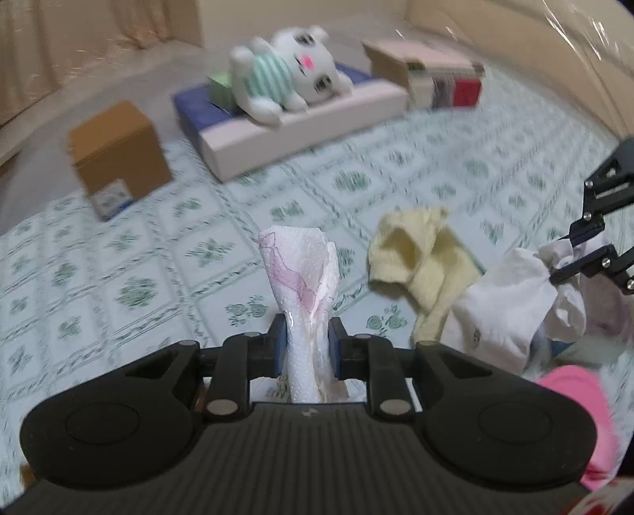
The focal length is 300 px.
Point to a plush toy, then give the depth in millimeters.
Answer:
[285, 75], 347 millimeters

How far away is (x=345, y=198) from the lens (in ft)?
1.192

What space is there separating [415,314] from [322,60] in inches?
13.96

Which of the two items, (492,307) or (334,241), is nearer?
(492,307)

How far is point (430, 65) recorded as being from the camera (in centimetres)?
45.9

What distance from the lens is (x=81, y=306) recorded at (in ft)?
0.867

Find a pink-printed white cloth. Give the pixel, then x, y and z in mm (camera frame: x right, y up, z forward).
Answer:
(302, 269), at (-3, -10, 162)

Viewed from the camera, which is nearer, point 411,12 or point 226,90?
point 226,90

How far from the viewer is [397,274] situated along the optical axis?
0.260m

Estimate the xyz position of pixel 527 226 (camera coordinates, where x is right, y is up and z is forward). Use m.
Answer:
(0.308, 0.035, 0.332)

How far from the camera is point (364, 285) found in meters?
0.288

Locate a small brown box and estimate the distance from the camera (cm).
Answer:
(119, 150), 30.6 cm

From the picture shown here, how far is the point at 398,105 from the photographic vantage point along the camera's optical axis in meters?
0.465

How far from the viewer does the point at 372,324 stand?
0.263 metres

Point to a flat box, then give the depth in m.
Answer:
(300,118), 0.382 m

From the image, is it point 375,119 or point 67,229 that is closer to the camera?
point 67,229

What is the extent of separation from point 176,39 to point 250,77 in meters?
1.474

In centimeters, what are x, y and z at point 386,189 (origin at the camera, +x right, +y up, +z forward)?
(10.1, 8.1, 37.3)

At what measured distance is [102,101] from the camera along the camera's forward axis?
2.258ft

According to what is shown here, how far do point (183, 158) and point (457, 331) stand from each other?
0.442 m

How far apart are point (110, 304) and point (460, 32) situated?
5.939ft

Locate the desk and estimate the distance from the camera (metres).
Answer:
(138, 254), 0.312 metres
